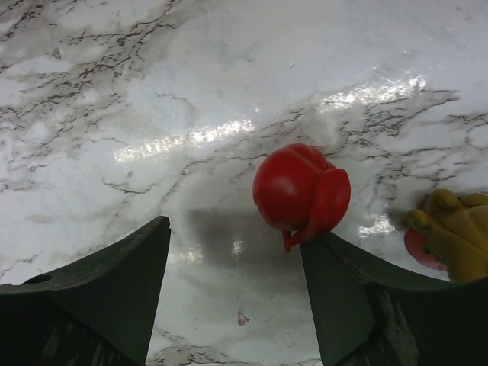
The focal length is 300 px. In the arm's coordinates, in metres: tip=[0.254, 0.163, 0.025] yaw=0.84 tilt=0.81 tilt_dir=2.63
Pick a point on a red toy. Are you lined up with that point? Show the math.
Red toy: at (300, 192)
Going straight down, the gripper lands at: (239, 219)
Error right in the picture: about 0.034 m
Error up in the picture: about 0.019 m
Picture right, in the arm's axes = (cos(yaw), sin(yaw)) = (cos(0.84), sin(0.84)) = (0.667, 0.745)
Picture up, in the arm's axes = (-sin(yaw), cos(yaw)) = (-0.745, 0.667)
Move = error right * picture right + error up * picture up = 0.034 * (0.667, 0.745) + 0.019 * (-0.745, 0.667) = (0.009, 0.038) m
Target = tip + move = (0.254, 0.163) + (0.009, 0.038) = (0.263, 0.201) m
Distance to move = sqrt(0.009^2 + 0.038^2) = 0.039 m
Lined up (within 0.02 m)? 0.039 >= 0.02, so no
